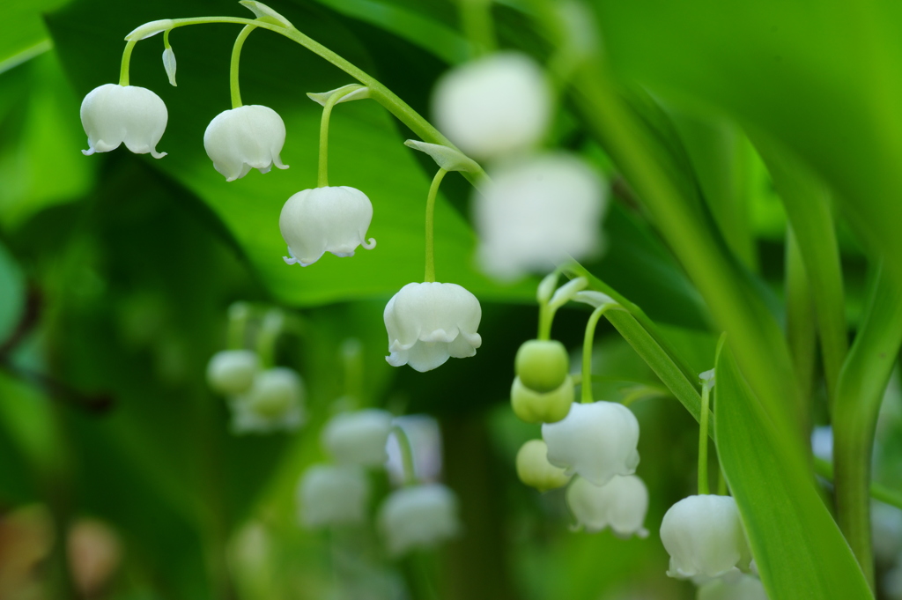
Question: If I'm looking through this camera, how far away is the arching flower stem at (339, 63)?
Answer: Around 11.8 centimeters

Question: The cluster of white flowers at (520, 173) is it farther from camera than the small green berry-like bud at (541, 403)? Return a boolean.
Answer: False

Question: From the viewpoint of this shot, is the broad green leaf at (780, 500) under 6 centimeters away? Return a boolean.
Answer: False

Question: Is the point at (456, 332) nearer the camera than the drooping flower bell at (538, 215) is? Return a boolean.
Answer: False

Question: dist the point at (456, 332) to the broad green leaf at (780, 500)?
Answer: Around 3.3 centimeters

